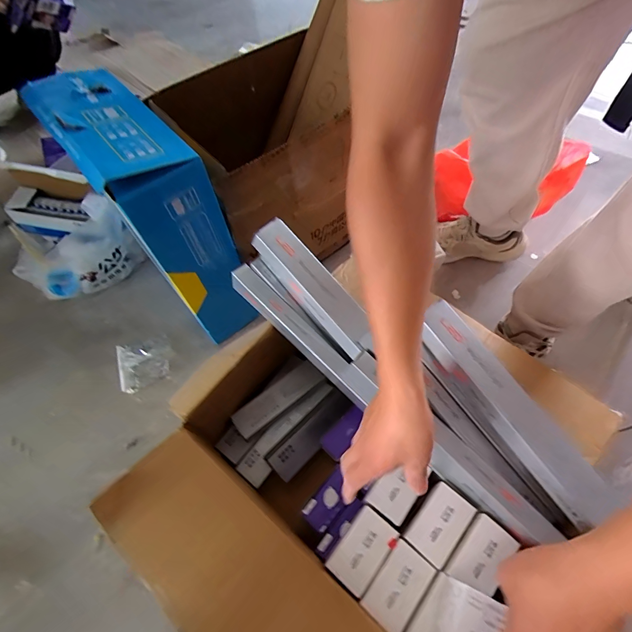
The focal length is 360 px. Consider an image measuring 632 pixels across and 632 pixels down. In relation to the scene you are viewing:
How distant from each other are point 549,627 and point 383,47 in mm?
467

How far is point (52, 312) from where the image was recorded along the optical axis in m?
0.891

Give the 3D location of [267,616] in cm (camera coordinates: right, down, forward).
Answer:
(-5.5, 34.5, 40.9)

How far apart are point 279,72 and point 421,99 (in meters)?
0.705

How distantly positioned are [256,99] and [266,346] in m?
0.603

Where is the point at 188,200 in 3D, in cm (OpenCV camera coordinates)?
(-18.4, -16.6, 51.3)

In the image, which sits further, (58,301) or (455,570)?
(58,301)

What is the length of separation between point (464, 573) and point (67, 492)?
0.673m

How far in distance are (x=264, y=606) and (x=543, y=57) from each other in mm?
782

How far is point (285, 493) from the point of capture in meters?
0.621

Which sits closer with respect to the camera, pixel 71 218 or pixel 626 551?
pixel 626 551

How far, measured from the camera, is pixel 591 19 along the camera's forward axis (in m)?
0.477

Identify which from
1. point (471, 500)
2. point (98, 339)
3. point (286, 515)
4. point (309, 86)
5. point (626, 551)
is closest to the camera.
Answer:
point (626, 551)

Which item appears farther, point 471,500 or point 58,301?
point 58,301

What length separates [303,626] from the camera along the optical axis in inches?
16.09

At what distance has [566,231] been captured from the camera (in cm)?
115.5

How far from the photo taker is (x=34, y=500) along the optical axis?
649 mm

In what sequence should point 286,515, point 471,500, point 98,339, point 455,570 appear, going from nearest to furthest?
point 455,570, point 471,500, point 286,515, point 98,339

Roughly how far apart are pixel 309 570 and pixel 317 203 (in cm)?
63.3

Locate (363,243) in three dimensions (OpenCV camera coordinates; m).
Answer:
(0.045, -0.069, 0.339)

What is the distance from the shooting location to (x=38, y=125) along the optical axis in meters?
1.107

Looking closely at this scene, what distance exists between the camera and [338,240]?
89.7 cm

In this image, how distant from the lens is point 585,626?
280 millimetres
